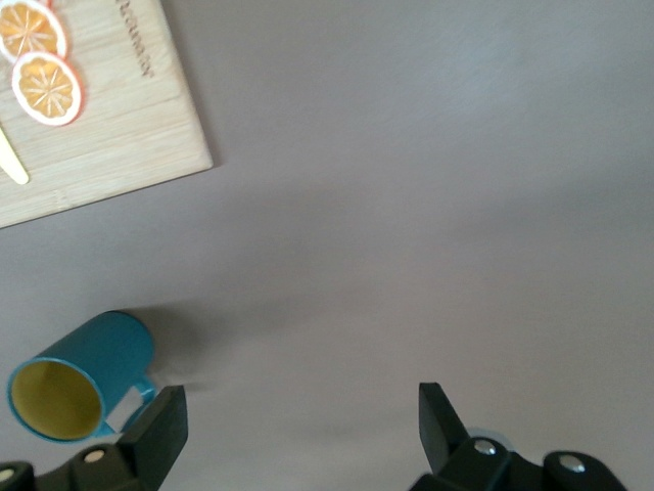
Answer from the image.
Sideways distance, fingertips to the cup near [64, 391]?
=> 233 millimeters to the left
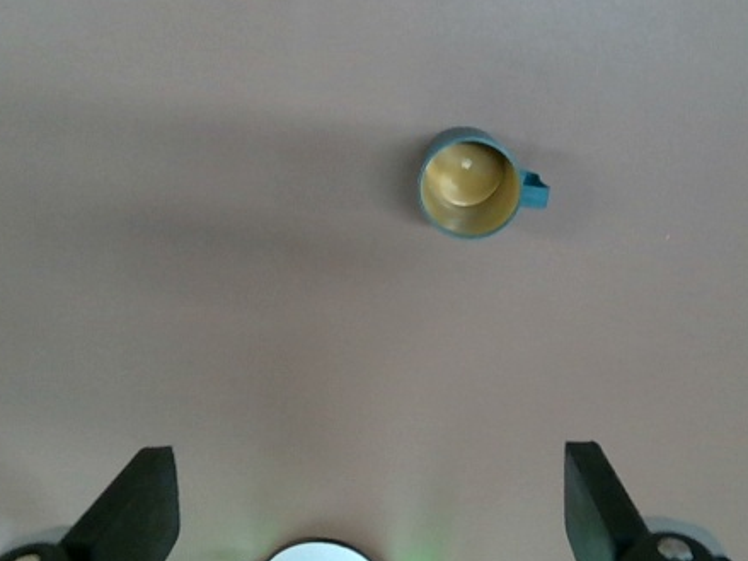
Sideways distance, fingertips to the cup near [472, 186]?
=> 67 millimeters to the right
